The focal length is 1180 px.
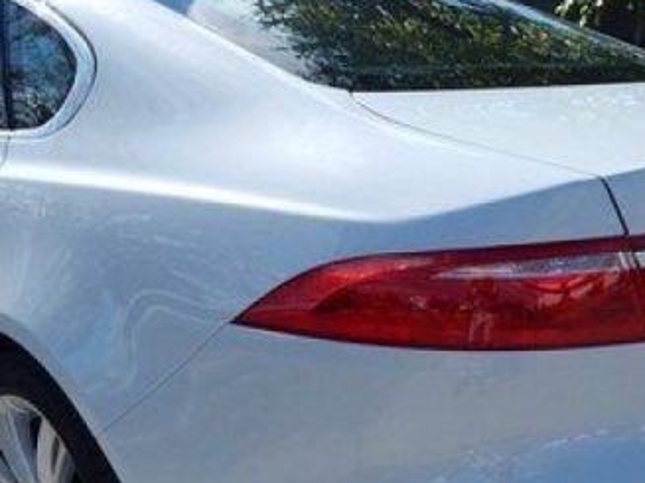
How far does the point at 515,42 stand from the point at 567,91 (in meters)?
0.48

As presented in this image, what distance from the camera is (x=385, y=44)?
9.02 ft

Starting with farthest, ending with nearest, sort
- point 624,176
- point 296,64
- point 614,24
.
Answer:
point 614,24 > point 296,64 > point 624,176

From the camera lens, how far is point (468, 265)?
6.19ft

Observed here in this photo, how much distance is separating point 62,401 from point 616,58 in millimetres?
1682

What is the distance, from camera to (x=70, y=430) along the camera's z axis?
2.40m

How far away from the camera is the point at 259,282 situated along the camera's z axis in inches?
80.2

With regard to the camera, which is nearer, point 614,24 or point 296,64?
point 296,64

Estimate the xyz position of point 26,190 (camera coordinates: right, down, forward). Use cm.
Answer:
(-65, -11, 260)

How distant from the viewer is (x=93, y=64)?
105 inches

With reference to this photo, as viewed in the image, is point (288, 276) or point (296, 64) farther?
point (296, 64)

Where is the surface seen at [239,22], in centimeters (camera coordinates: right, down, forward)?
(-19, -49, 271)

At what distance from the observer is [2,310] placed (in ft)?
8.30

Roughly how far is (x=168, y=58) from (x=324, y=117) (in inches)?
18.8

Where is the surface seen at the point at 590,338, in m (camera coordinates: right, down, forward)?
(0.43, 0.16, 1.91)

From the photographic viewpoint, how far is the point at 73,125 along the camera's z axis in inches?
104

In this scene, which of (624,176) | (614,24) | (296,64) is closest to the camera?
(624,176)

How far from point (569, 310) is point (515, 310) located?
9cm

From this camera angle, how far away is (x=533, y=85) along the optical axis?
8.68 ft

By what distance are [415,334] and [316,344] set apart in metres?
0.17

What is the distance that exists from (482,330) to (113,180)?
0.91 meters

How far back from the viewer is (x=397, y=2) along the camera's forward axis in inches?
124

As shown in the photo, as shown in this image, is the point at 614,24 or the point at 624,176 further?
the point at 614,24
